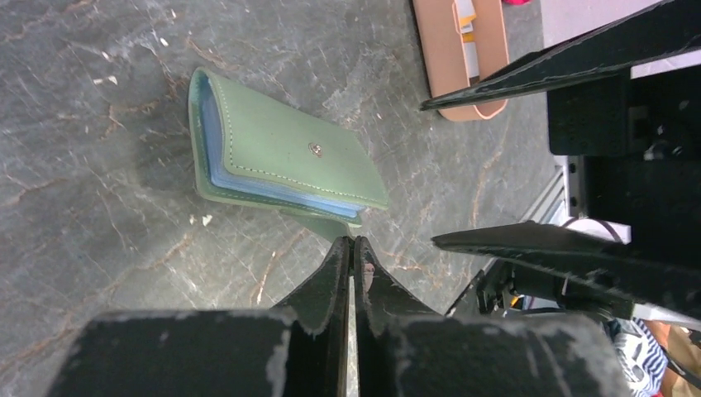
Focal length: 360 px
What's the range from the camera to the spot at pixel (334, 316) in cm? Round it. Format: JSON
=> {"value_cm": 7}
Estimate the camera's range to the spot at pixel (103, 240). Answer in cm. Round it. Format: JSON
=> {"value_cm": 16}
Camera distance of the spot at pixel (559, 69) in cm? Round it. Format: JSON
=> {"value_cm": 16}
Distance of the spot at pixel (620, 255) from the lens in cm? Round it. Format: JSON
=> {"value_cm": 16}
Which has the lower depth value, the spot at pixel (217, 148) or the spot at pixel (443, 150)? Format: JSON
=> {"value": "spot at pixel (217, 148)"}
